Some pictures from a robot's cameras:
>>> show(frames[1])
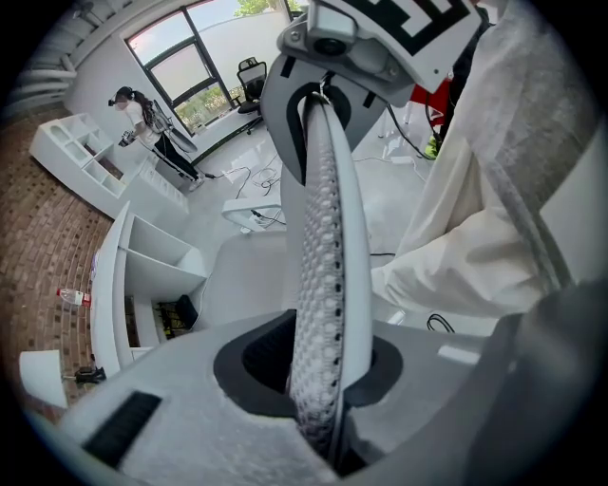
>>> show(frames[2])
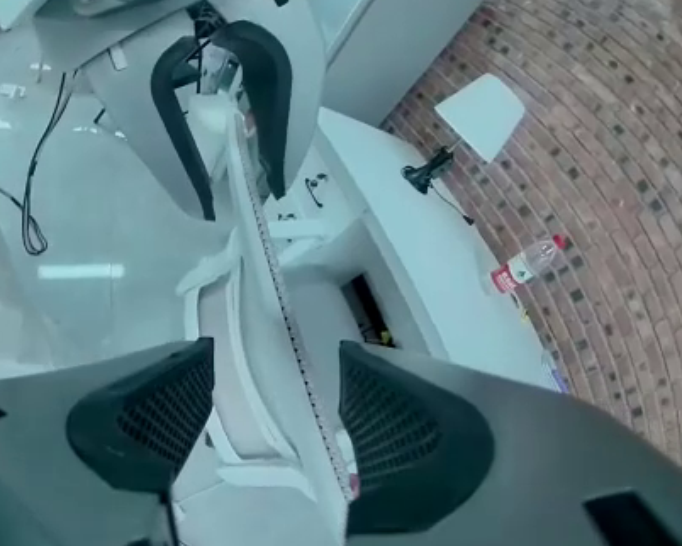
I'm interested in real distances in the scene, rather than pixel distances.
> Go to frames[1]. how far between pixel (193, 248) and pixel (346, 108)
Best guess: 1.46 meters.
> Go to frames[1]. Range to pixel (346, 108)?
Roughly 0.09 meters from the viewpoint.
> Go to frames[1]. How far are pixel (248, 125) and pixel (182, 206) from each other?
Around 1.80 meters.
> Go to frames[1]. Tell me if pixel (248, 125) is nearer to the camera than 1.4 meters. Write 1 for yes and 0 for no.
0
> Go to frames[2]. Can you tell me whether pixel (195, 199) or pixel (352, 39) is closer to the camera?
pixel (195, 199)
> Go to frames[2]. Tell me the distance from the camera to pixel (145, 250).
0.81 meters or so.
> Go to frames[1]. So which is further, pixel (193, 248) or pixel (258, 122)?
The farther one is pixel (258, 122).
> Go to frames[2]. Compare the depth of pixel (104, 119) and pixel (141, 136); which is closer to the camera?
pixel (141, 136)
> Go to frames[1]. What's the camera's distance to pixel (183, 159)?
Approximately 1.32 meters.
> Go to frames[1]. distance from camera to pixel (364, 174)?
Pixel (364, 174) sits about 1.14 meters away.
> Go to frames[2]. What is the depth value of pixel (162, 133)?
Looks like 0.08 meters.
